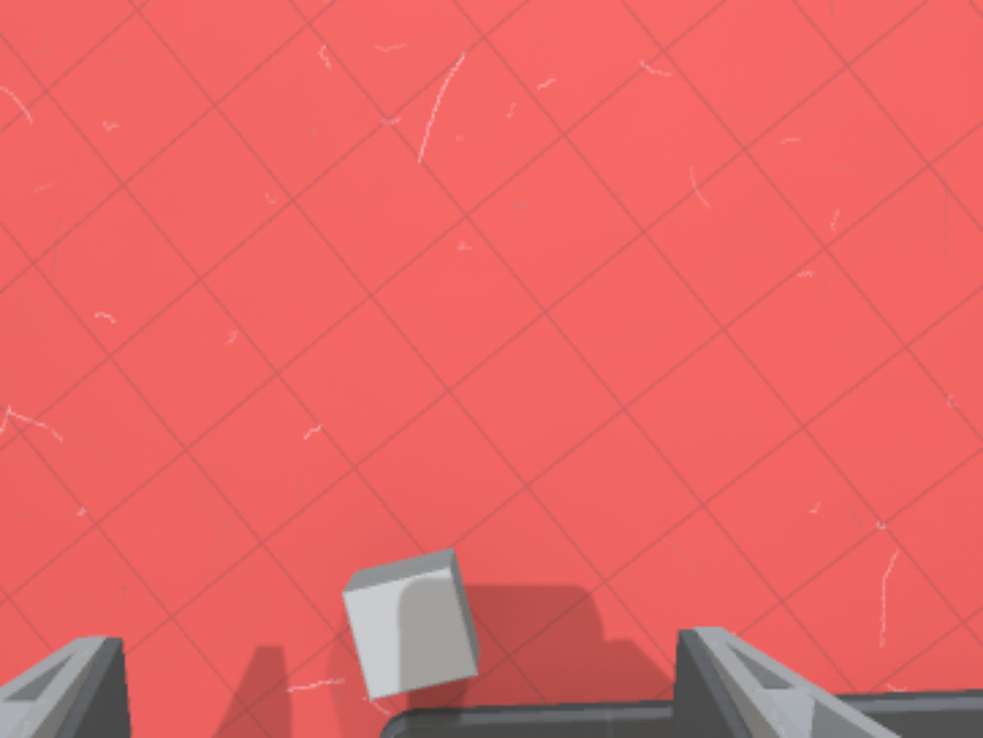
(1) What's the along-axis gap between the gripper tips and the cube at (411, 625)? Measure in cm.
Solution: Looks like 7.6 cm.
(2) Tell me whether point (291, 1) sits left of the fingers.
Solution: Yes.
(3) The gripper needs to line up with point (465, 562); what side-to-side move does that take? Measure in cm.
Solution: 1.5 cm right.
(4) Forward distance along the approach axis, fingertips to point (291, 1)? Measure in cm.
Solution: Point (291, 1): 13.1 cm.
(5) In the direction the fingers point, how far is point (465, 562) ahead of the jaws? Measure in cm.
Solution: 9.9 cm ahead.
